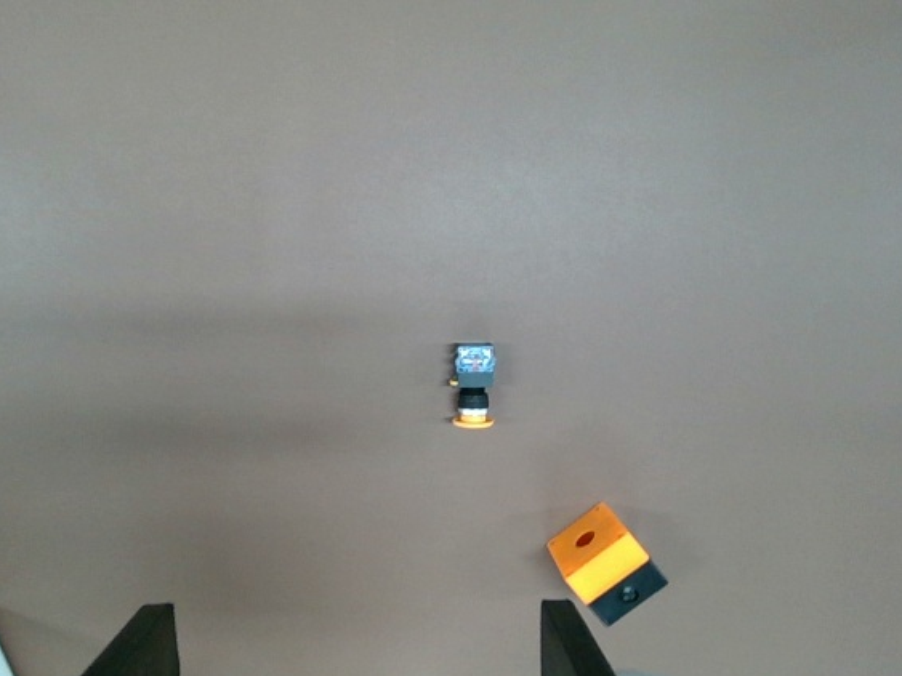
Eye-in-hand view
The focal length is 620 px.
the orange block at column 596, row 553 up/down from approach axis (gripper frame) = 14cm down.
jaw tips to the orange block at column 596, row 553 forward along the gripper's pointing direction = 38cm.
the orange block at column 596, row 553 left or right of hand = Right.
